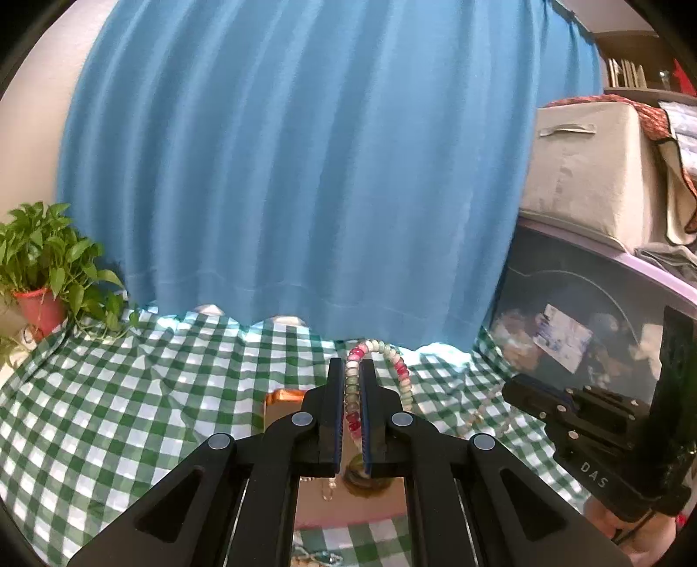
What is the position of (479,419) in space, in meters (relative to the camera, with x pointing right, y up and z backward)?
(0.275, -0.263, -0.476)

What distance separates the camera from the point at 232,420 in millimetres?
360

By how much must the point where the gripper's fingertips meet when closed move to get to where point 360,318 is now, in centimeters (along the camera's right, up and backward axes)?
(2.7, -2.1, -49.8)

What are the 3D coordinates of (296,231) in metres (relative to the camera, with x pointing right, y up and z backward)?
(-0.120, 0.142, -0.583)

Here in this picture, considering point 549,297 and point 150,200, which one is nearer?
point 150,200

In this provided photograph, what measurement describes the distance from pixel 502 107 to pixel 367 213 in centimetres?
48.1

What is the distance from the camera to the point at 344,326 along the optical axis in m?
0.62

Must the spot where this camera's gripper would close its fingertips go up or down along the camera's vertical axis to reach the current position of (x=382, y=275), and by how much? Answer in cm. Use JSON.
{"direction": "up", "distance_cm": 7.7}

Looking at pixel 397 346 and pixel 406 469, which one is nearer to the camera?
pixel 406 469

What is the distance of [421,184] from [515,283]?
1.324ft

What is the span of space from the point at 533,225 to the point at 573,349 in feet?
1.09

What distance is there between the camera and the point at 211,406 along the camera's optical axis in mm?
370

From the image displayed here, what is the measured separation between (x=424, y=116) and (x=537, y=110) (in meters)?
0.36

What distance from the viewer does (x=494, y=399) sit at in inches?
21.55

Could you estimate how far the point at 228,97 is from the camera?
0.42 metres

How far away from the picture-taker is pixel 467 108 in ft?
1.45

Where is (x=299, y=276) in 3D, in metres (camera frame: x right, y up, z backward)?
(-0.118, 0.045, -0.633)

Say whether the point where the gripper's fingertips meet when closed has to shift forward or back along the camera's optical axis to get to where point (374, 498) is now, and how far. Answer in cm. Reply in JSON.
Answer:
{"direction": "forward", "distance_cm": 16.1}

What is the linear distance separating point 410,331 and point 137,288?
26.85 inches

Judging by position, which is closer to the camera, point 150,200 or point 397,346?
point 150,200

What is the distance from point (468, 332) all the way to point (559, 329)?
0.26 meters

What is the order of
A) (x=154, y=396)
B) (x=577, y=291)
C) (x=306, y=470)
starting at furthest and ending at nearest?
(x=577, y=291) → (x=154, y=396) → (x=306, y=470)

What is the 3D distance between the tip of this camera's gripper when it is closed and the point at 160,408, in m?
0.39

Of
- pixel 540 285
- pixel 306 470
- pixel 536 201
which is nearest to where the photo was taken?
pixel 306 470

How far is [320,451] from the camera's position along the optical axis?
64 millimetres

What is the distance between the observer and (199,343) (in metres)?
0.51

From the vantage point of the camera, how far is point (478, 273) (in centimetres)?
63.7
